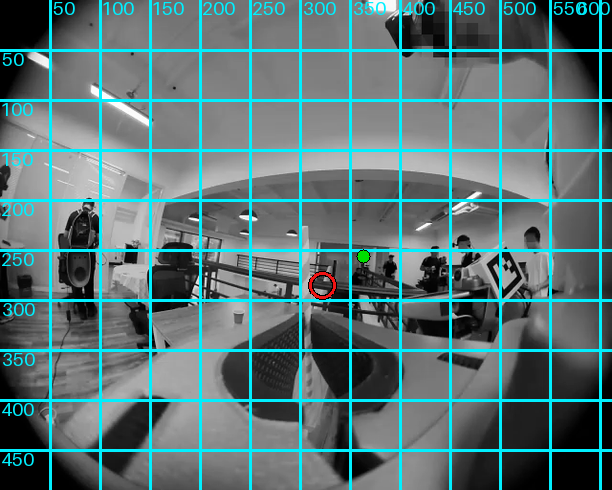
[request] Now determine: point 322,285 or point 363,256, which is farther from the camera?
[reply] point 363,256
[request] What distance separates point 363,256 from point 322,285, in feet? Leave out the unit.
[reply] 18.3
